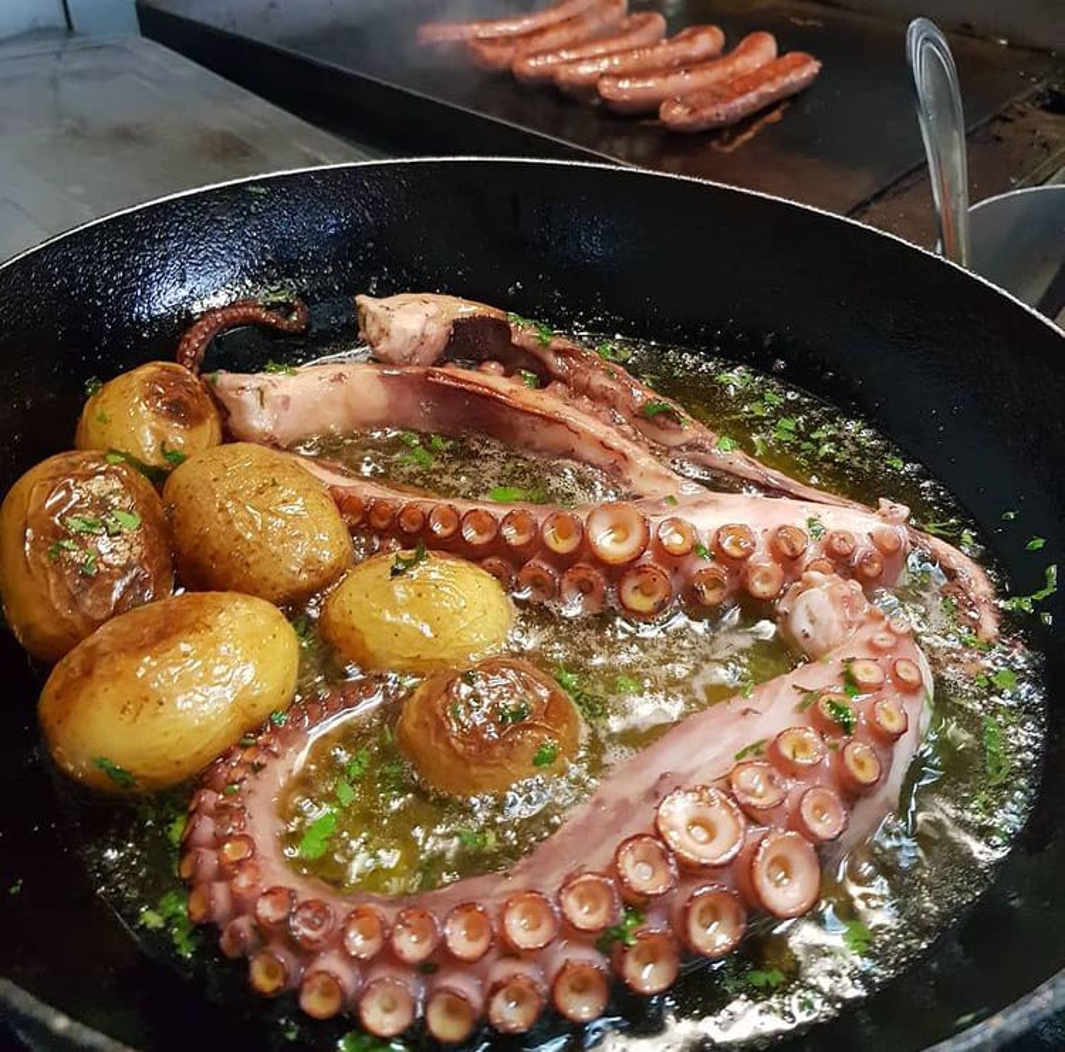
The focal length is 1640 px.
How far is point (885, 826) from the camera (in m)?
0.419
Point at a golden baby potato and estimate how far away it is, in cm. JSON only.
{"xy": [168, 689], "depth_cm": 40.7}
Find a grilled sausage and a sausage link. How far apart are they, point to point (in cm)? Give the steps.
Grilled sausage: pixel (642, 58), depth: about 87.0 cm
Sausage link: pixel (686, 77), depth: about 83.0 cm
Gap across the image: about 2.9 cm
Depth gap = 87.0 - 83.0 = 4.0 cm
Total distance = sqrt(gap across the image^2 + depth gap^2) = sqrt(2.9^2 + 4.0^2) = 4.9 cm
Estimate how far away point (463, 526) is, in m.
0.475
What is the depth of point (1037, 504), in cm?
50.3
